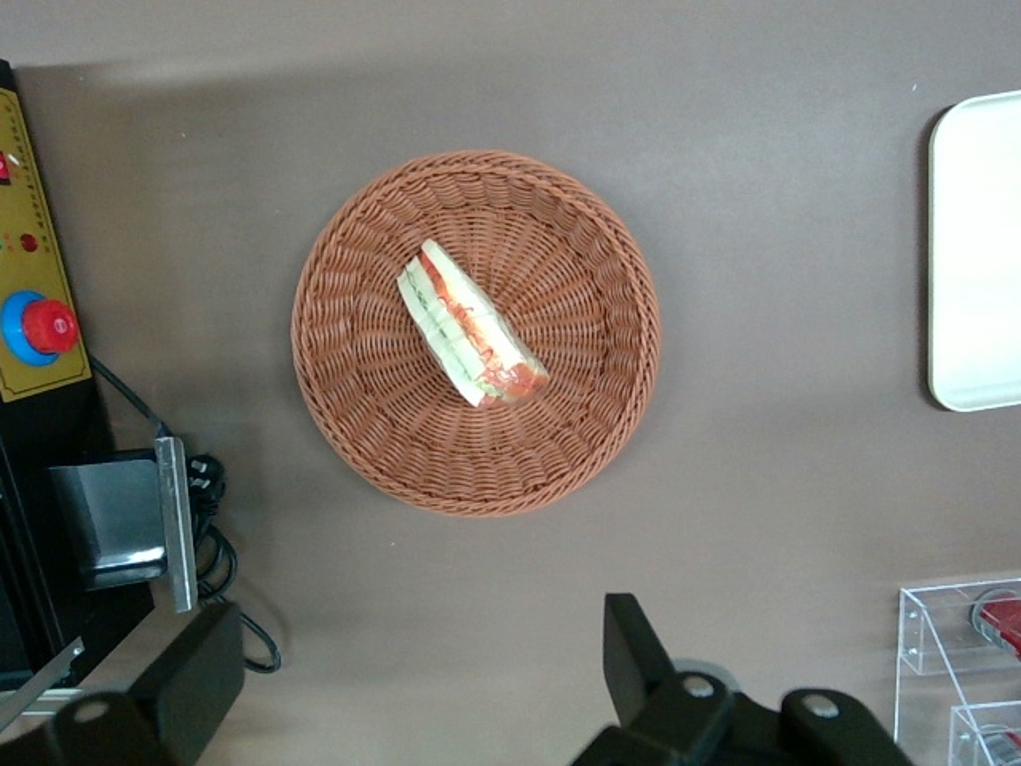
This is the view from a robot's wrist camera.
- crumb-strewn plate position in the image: No crumb-strewn plate visible
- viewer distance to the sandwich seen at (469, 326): 17 inches
